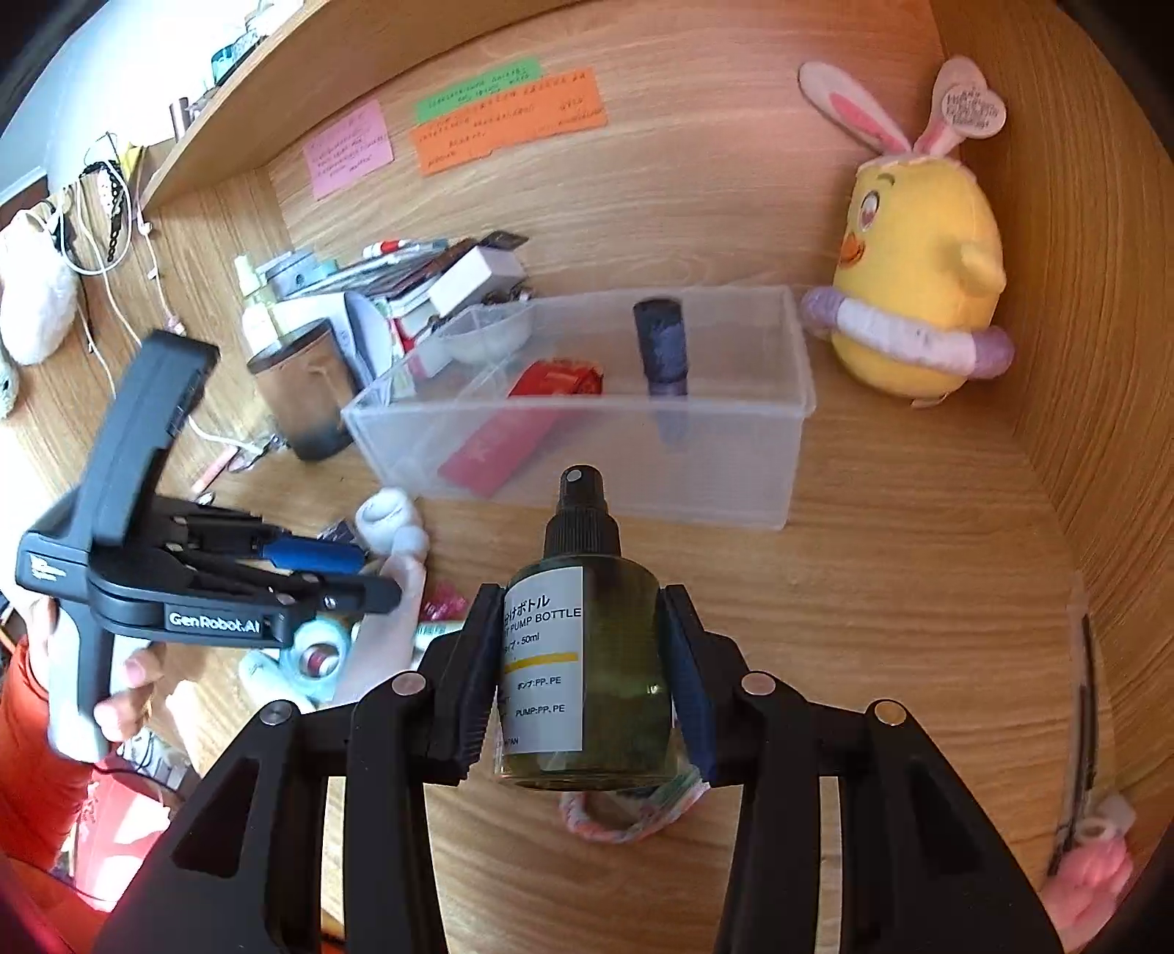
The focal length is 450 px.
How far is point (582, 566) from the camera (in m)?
0.10
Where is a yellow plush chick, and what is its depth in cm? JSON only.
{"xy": [923, 249], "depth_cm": 17.7}
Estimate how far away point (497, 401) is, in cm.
21.4
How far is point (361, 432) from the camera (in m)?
0.26
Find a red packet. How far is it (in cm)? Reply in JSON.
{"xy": [507, 439], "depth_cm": 22.7}
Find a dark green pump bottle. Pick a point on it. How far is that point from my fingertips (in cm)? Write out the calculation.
Where the fingertips would meet: at (582, 611), depth ≈ 12.9 cm
Dark green pump bottle: at (585, 707), depth ≈ 8.1 cm
Forward = object depth - fingertip depth = 8.1 - 12.9 = -4.8 cm
Right of the fingertips ≈ 0.0 cm
Down from the fingertips ≈ 0.6 cm
Total distance = sqrt(forward^2 + right^2 + down^2) = sqrt((-4.8)^2 + 0.0^2 + 0.6^2) = 4.8 cm
